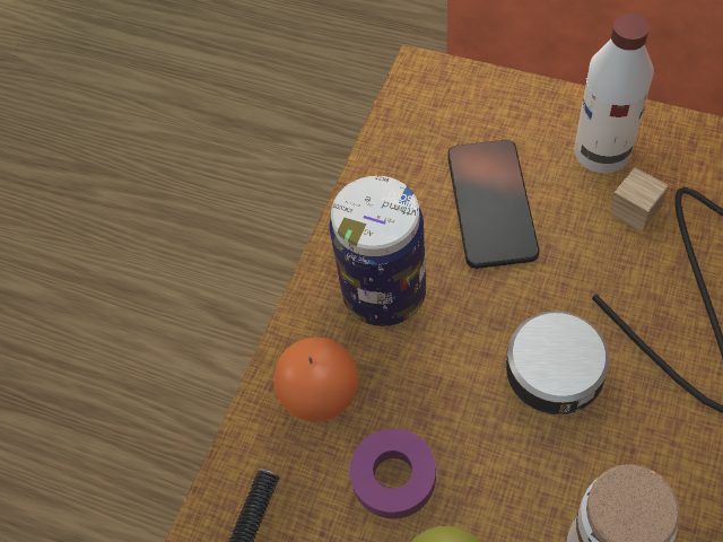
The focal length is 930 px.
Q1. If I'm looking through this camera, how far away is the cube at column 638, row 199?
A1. 84.6 cm

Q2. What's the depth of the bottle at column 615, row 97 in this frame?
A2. 81.5 cm

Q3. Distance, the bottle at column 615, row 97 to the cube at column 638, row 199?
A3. 9.8 cm

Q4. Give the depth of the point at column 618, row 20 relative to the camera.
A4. 78.3 cm

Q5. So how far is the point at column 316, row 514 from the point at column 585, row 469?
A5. 22.3 cm

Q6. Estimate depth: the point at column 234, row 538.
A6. 72.9 cm

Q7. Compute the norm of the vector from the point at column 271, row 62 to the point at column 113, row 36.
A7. 36.5 cm

